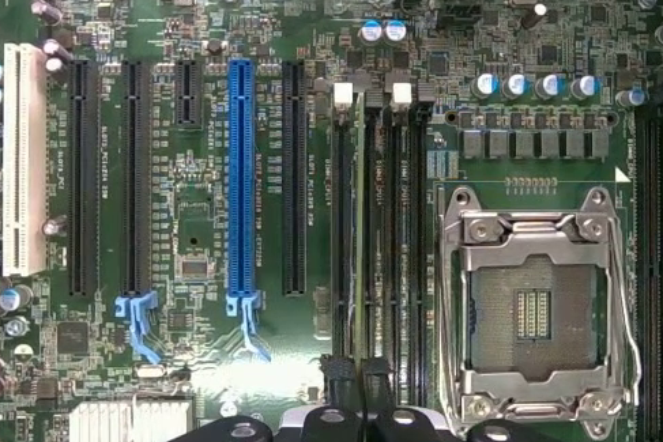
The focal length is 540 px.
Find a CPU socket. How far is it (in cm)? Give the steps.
Pixel: (535, 332)
Opposite edges: (537, 420), (539, 210)
Size in the image = √((539 − 537)² + (420 − 210)²) = 210 px
Actual size ≈ 8.4 cm
Depth = focal length × actual size / size in the image = 540 × 8.4 / 210 = 21.6 cm
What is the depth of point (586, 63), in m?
0.220
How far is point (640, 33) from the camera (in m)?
0.221
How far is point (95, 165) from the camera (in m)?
0.210
